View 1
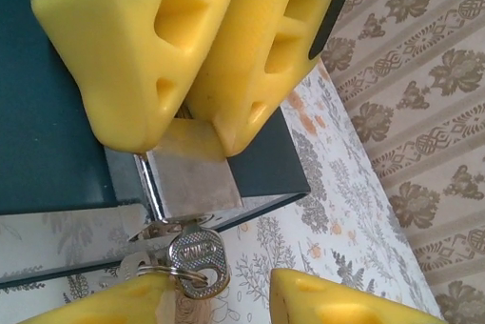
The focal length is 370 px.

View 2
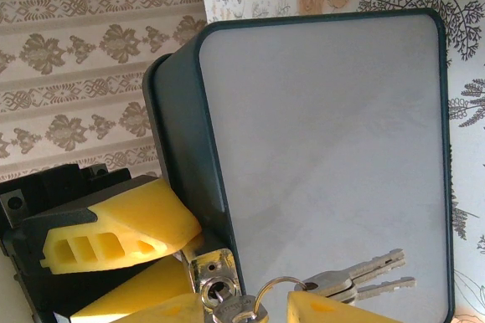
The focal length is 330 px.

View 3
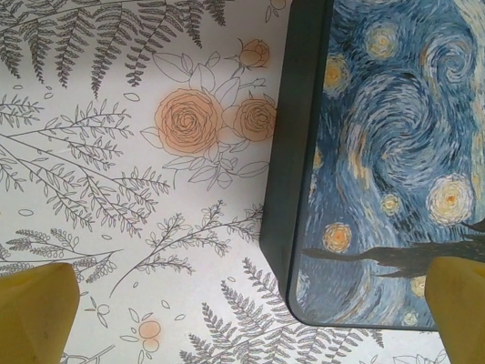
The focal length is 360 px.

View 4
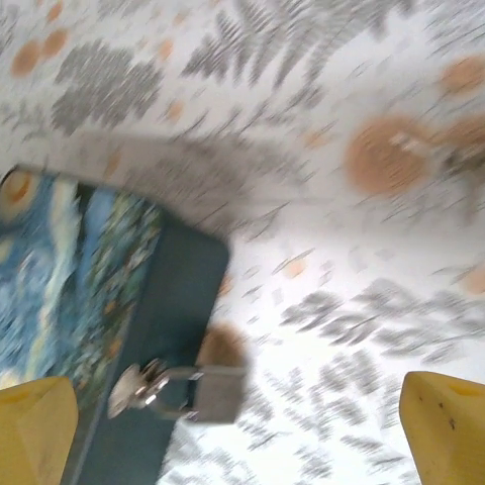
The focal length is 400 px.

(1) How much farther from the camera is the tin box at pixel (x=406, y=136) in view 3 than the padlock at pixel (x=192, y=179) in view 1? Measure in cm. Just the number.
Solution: 6.9
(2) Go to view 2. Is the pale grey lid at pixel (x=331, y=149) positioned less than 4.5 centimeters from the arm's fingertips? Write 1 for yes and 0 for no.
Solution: 0
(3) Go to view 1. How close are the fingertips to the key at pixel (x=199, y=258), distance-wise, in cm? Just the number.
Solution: 1.5
